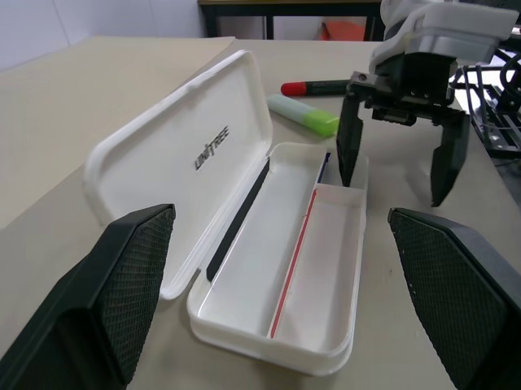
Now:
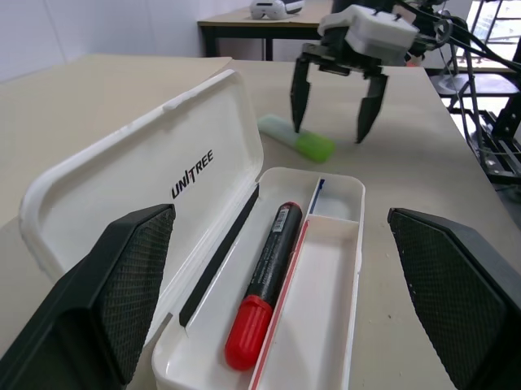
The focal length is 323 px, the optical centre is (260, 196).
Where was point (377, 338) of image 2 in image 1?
[380, 287]
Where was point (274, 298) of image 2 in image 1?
[288, 257]
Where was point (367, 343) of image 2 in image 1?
[371, 291]
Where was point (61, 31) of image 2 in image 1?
[64, 14]
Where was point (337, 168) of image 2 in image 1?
hidden
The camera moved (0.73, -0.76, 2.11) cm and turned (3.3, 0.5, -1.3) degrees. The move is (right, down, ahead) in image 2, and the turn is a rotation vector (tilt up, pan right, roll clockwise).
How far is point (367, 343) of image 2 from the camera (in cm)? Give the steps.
Match in image 1: (371, 291)
Lens distortion: small
Corrected for the turn = (371, 291) rotated by (-3.3, -0.5, 1.3) degrees = (368, 314)
Parallax in y = 314 - 343 = -29 px
Pixels from centre = 314 - 196 = 118 px
Depth = (focal length × move down - pixels from centre × move ahead) / parallax = (323 × (-0.76) - 118 × 2.11) / (-29) = (-245.48 - 248.98) / (-29) = -494.46 / (-29) = 17.1 cm
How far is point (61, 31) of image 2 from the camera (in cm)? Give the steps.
Match in image 1: (64, 14)
Lens distortion: small
Corrected for the turn = (64, 14) rotated by (-3.3, -0.5, 1.3) degrees = (70, 33)
Parallax in x = 70 - 61 = 9 px, too small to triangulate
Depth ≈ 68.3 cm
